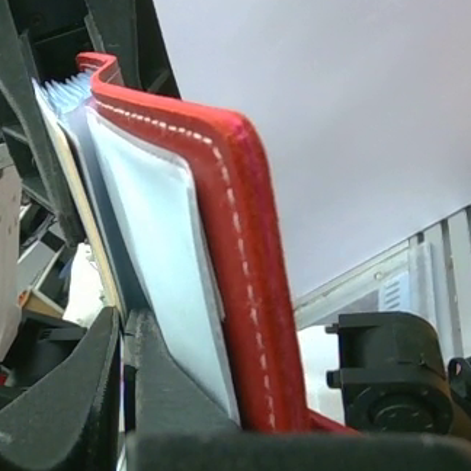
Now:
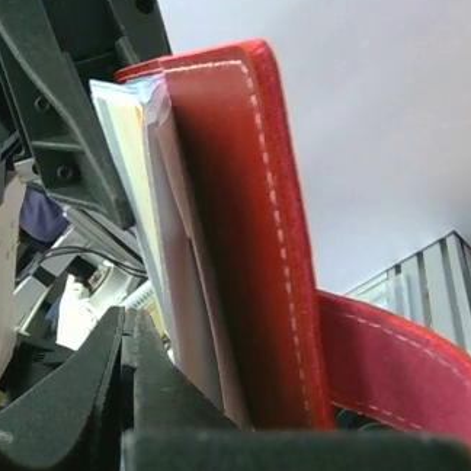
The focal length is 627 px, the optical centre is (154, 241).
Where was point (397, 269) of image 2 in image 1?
[419, 237]
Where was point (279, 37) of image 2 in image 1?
out of view
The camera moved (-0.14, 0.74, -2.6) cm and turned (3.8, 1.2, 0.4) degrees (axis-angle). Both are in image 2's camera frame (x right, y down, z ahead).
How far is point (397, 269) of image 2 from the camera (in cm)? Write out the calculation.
Same point in image 1: (419, 237)
Lens distortion: small
Corrected for the turn = (419, 237) rotated by (-3.8, -1.2, -0.4) degrees = (404, 277)
Shift in y = 277 - 269 = 8 px, too small to triangulate
Depth ≈ 73.2 cm
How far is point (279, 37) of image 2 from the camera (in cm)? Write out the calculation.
Same point in image 1: out of view, so can't triangulate
Depth ≈ 62.0 cm
